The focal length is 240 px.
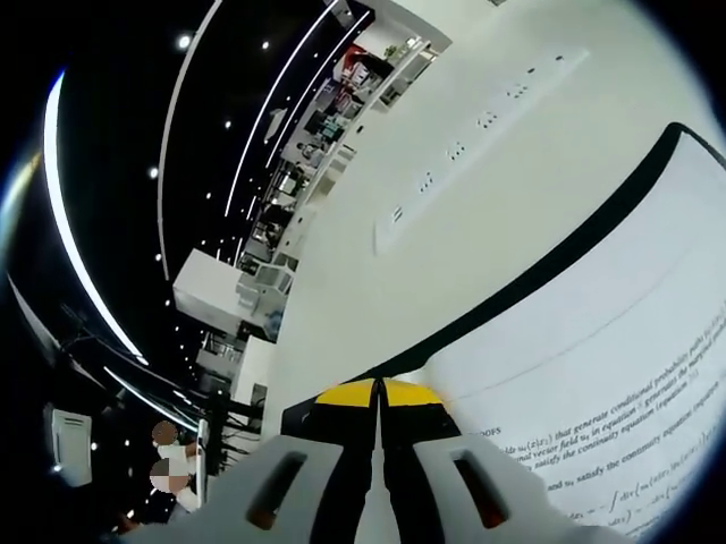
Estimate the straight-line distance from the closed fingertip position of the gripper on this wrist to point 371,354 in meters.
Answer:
0.050

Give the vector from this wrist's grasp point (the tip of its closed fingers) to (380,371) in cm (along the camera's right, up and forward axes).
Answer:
(0.1, -0.3, 3.0)

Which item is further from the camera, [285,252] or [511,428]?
[285,252]

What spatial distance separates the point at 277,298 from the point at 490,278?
3.491 meters

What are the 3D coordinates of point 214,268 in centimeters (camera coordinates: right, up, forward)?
(-299.3, 16.9, 382.6)

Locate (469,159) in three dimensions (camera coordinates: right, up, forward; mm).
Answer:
(77, 94, 163)

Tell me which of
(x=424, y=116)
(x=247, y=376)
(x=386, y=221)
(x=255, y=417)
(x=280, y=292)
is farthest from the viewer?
(x=280, y=292)

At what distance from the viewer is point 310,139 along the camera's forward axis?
4.852 meters

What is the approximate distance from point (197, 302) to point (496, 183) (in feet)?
15.137

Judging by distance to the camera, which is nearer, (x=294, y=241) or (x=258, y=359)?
(x=258, y=359)

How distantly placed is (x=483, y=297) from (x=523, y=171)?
7.9 cm

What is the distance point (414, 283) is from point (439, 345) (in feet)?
0.181

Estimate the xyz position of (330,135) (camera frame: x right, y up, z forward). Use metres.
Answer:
(-0.979, 3.285, 4.797)

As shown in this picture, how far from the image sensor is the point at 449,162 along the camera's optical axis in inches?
7.38

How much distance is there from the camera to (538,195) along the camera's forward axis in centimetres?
9.7

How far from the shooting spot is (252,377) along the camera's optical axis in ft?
5.262

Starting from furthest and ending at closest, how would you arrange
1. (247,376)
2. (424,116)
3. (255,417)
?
(247,376), (255,417), (424,116)

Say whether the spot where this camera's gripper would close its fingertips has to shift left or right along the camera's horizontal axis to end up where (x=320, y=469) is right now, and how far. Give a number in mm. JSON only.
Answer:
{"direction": "left", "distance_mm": 17}

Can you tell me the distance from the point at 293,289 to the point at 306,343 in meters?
0.334

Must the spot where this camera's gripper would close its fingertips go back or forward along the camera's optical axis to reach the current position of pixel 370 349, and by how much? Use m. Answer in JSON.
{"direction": "forward", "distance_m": 0.054}

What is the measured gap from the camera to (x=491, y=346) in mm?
80

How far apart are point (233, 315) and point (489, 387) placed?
14.114ft

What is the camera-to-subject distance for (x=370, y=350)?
0.178 m

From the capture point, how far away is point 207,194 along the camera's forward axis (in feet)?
11.640

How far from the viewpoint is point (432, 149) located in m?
0.230

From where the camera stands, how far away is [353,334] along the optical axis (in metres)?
0.214

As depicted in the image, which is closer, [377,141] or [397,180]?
[397,180]
